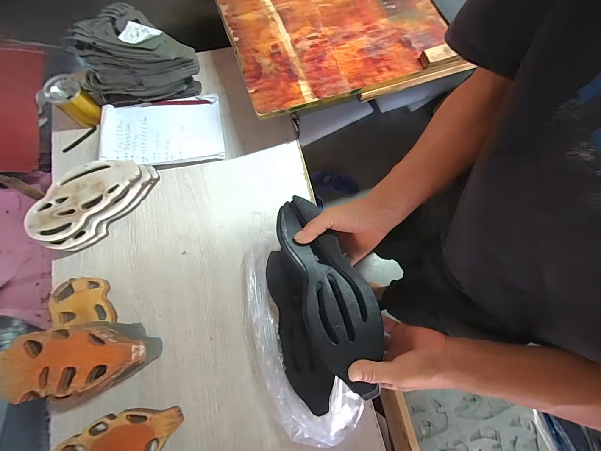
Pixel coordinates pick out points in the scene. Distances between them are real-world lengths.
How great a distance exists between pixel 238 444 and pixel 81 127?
0.789 metres

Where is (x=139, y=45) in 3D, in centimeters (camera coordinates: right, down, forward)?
(-32.2, -36.0, 55.8)

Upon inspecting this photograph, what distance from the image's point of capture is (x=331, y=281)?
405 mm

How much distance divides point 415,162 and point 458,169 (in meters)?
0.054

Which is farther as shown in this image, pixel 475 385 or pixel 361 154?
pixel 361 154

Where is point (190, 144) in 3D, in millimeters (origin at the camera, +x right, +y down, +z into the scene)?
(-259, -191, 658)

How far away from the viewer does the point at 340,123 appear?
154.5 cm

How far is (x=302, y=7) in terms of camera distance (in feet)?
2.051

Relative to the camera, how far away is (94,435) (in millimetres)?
482

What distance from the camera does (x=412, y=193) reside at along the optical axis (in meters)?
0.388

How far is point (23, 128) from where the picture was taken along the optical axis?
122.9 cm

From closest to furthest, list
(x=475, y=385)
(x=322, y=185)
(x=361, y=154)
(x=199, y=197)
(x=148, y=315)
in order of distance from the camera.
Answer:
(x=475, y=385) → (x=148, y=315) → (x=199, y=197) → (x=322, y=185) → (x=361, y=154)

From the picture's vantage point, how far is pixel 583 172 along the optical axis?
204mm

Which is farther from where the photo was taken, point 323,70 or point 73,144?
point 73,144

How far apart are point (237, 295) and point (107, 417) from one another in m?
0.306

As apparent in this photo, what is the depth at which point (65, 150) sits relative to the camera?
0.673m

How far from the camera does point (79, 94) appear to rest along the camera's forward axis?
24.98 inches

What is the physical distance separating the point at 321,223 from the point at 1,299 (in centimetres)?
131.6

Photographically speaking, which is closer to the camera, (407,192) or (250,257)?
(407,192)

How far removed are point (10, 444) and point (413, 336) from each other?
1.228 m

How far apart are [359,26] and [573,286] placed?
2.045 feet

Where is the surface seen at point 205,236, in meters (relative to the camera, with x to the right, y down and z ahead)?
(-0.209, 0.024, 0.612)

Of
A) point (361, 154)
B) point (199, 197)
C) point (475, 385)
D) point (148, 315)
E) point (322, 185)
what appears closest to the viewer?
point (475, 385)
